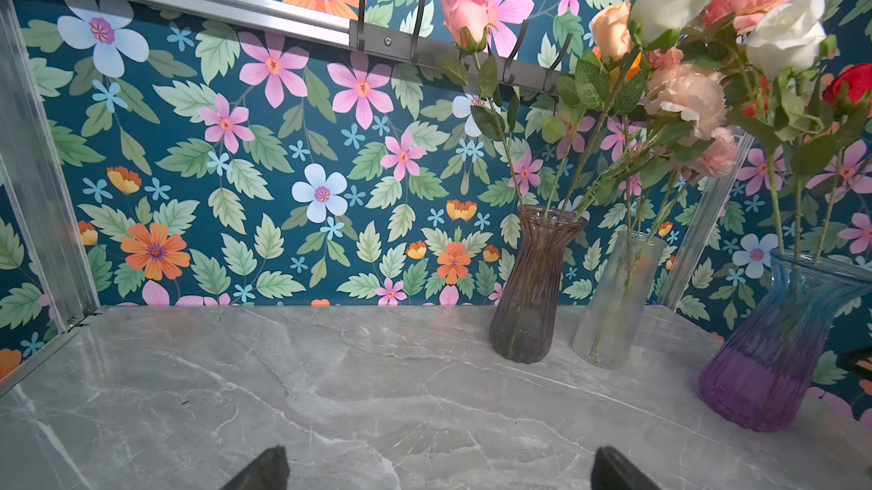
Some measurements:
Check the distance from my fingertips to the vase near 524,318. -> 16 inches in a straight line.
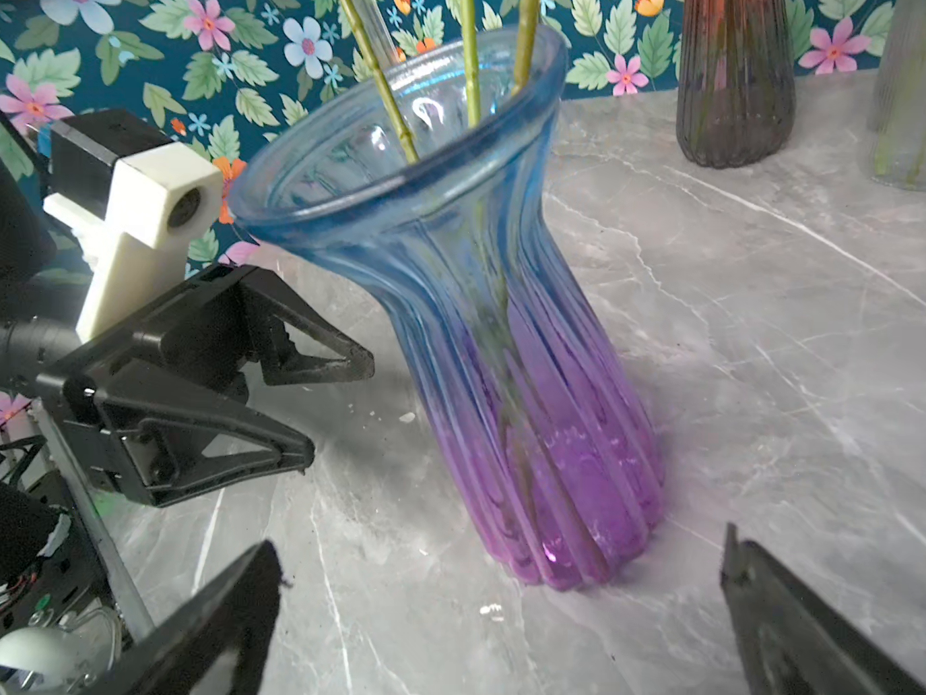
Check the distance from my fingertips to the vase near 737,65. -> 16 inches in a straight line.
